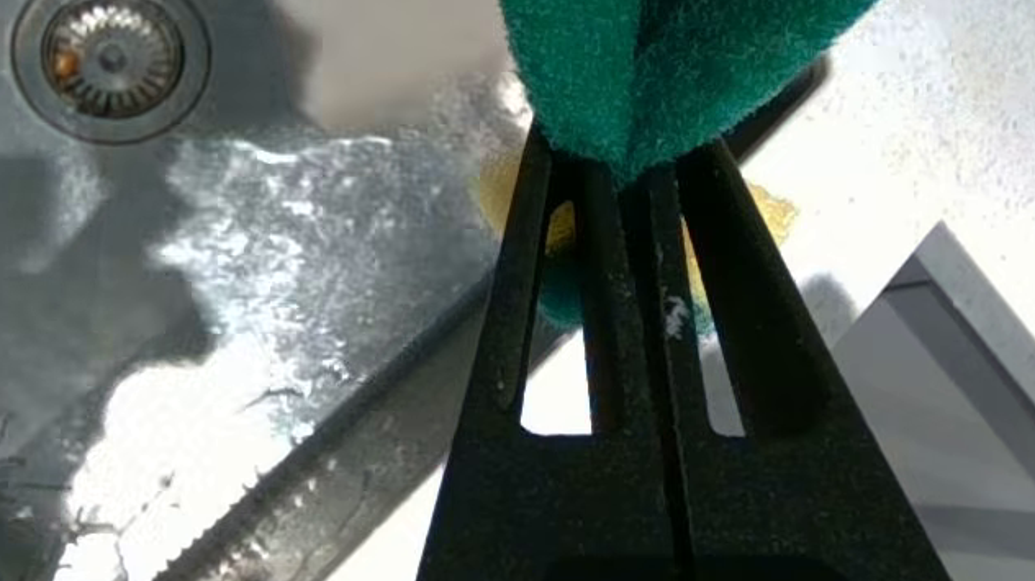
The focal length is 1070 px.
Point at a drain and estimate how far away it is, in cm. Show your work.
Location: (113, 45)
Edge pixels: (13, 54), (208, 54)
Apparent size = 208 - 13 = 195 px
Actual size ≈ 11.2 cm
Depth = focal length * actual size / apparent size = 1070 * 11.2 / 195 = 61.5 cm
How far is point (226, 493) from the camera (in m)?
0.609
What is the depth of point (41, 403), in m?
0.590
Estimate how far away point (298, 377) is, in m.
0.639
